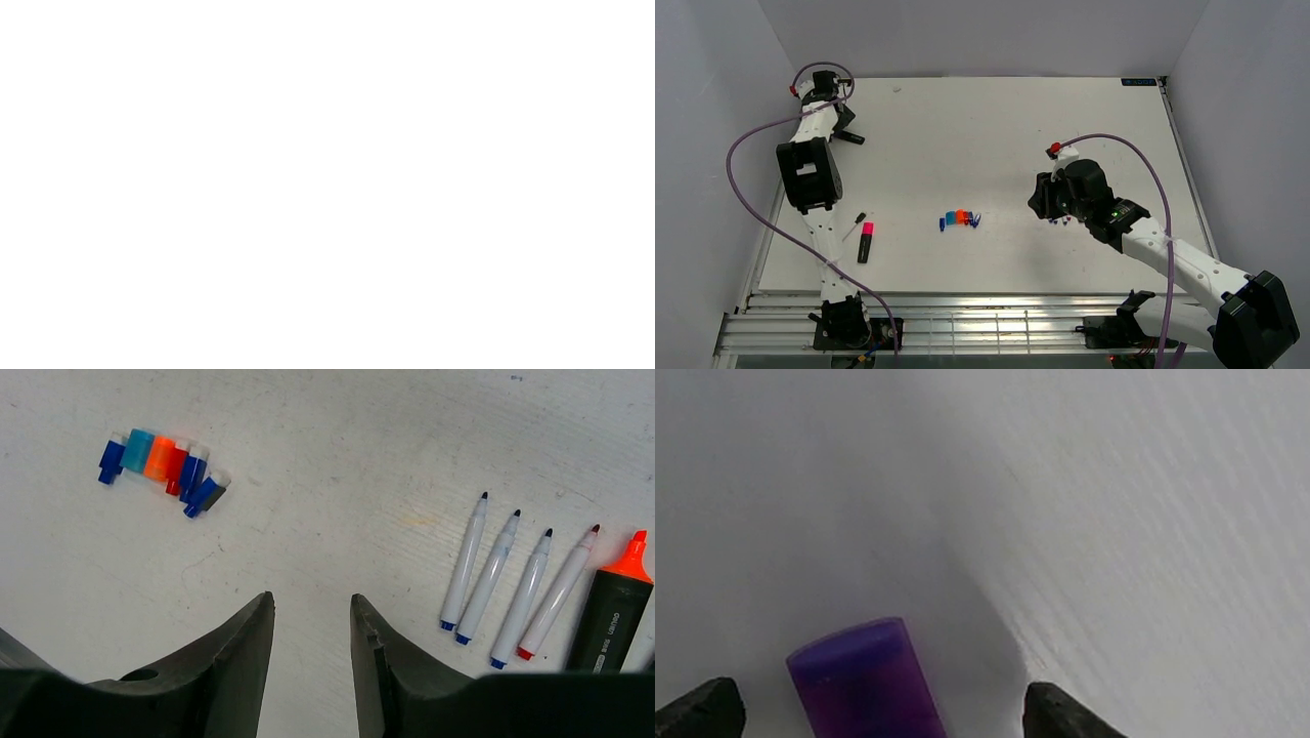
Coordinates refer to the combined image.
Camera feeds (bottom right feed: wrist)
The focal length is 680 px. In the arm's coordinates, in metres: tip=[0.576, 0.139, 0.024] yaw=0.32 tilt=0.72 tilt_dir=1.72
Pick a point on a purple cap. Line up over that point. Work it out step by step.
Purple cap: pixel (870, 709)
Spot straight below the gripper: (879, 696)
Error right in the picture: about -0.003 m
Error up in the picture: about 0.001 m
Picture right, in the arm's axes = (cos(yaw), sin(yaw)) = (cos(0.32), sin(0.32)) = (0.949, 0.315)
Picture up, in the arm's axes = (-sin(yaw), cos(yaw)) = (-0.315, 0.949)
Move = error right * picture right + error up * picture up = -0.003 * (0.949, 0.315) + 0.001 * (-0.315, 0.949) = (-0.003, 0.000) m
New position = tip + move = (0.576, 0.139) + (-0.003, 0.000) = (0.573, 0.139) m
Length of the move = sqrt((-0.003)^2 + 0.000^2) = 0.003 m
Lined up already (within 0.02 m)? 0.003 < 0.02, so yes
